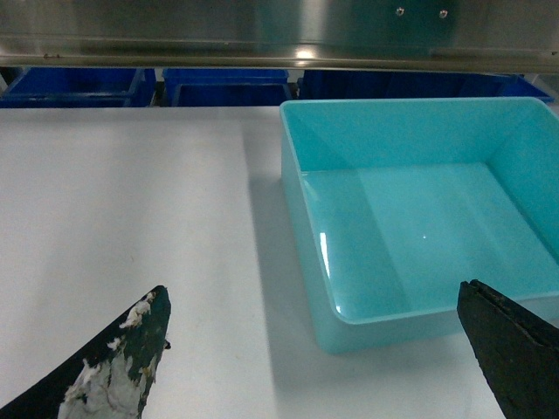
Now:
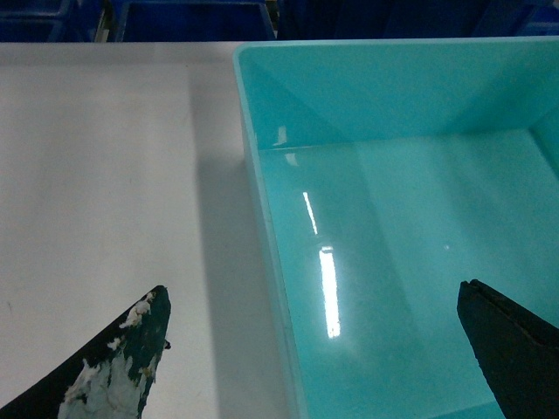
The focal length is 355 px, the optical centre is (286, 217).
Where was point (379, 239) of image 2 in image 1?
[376, 230]
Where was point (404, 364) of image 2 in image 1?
[395, 308]
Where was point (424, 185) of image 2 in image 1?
[408, 197]
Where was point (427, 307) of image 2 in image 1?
[411, 274]
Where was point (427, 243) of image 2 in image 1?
[411, 234]
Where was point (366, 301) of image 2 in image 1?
[368, 268]
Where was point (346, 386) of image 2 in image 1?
[355, 318]
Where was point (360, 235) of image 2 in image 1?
[363, 227]
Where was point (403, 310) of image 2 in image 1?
[394, 274]
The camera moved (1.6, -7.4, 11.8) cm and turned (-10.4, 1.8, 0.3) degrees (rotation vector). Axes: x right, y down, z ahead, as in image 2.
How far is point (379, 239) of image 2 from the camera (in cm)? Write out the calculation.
Match in image 1: (376, 230)
Lens distortion: small
With the camera's turn undone = (376, 230) rotated by (10.4, -1.8, -0.3) degrees = (365, 165)
Shift in y = 165 - 239 = -74 px
Pixels from centre = 165 - 217 = -52 px
Depth = (focal length · move down - pixels from centre · move ahead) / shift = (355 · (-7.4) - (-52) · 11.8) / (-74) = (-2627 - (-613.6)) / (-74) = -2013.4 / (-74) = 27.2 cm
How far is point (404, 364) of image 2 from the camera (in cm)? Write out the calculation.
Match in image 1: (395, 308)
Lens distortion: small
With the camera's turn undone = (395, 308) rotated by (10.4, -1.8, -0.3) degrees = (380, 241)
Shift in y = 241 - 364 = -123 px
Pixels from centre = 241 - 217 = 24 px
Depth = (focal length · move down - pixels from centre · move ahead) / shift = (355 · (-7.4) - 24 · 11.8) / (-123) = (-2627 - 283.2) / (-123) = -2910.2 / (-123) = 23.7 cm
